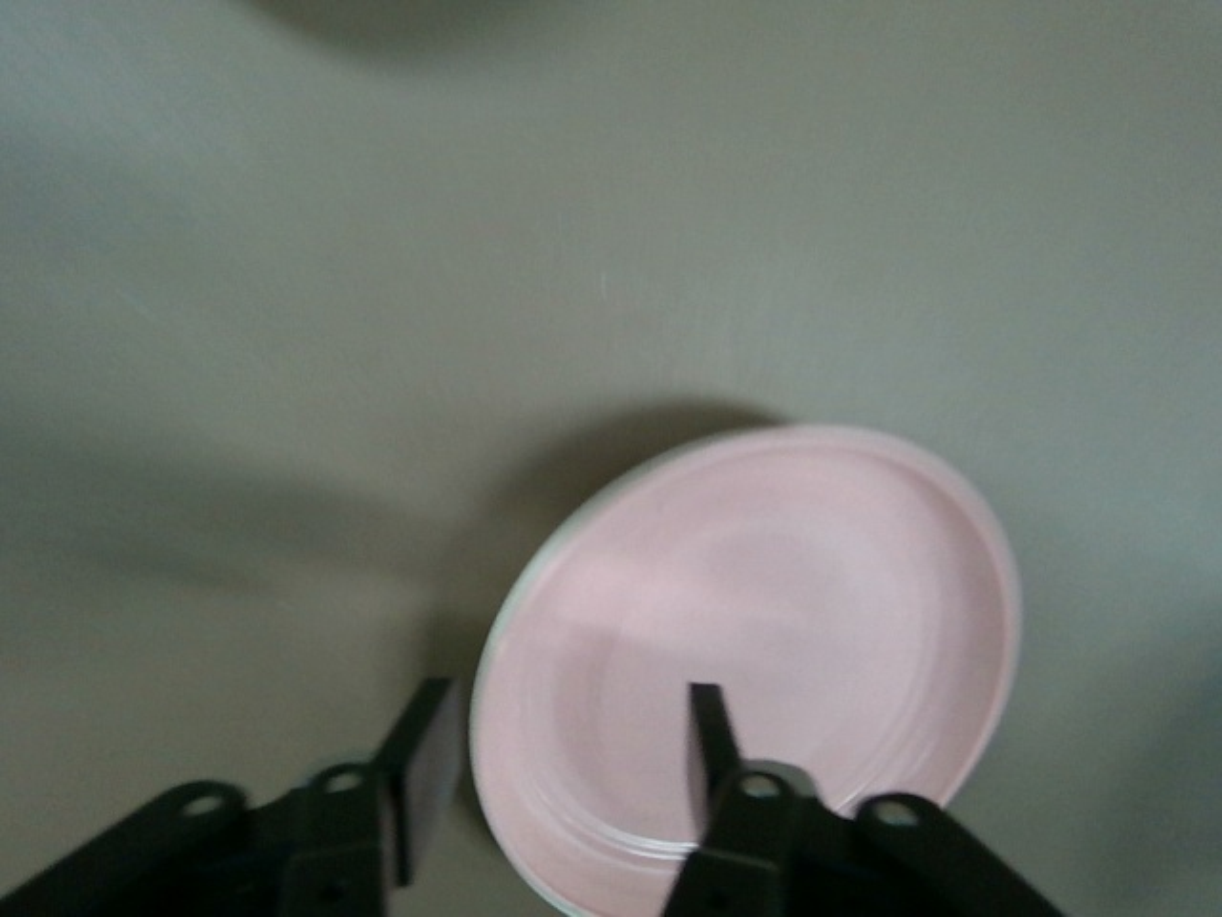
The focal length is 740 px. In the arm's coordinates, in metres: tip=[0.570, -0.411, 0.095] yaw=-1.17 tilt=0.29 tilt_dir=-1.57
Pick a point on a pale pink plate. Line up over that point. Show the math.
Pale pink plate: pixel (821, 572)
Going straight down, the gripper lands at: (526, 634)
Offset right in the picture ≈ 0.105 m
Offset up in the picture ≈ 0.004 m
Picture right, in the arm's axes = (cos(yaw), sin(yaw)) = (cos(-1.17), sin(-1.17)) = (0.390, -0.921)
Picture up, in the arm's axes = (-sin(yaw), cos(yaw)) = (0.921, 0.390)
Move = offset right × picture right + offset up × picture up = 0.105 × (0.390, -0.921) + 0.004 × (0.921, 0.390) = (0.045, -0.095) m
Target = tip + move = (0.570, -0.411) + (0.045, -0.095) = (0.615, -0.506) m
Length of the move = √(0.045² + (-0.095)²) = 0.105 m
Lined up before moving (within 0.02 m)? 0.105 ≥ 0.02, so no
